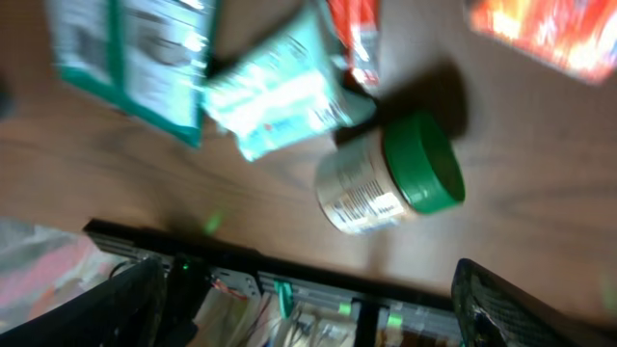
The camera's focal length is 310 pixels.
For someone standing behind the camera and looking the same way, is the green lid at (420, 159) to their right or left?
right
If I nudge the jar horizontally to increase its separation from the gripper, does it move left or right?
right
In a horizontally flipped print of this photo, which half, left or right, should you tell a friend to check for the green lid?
left
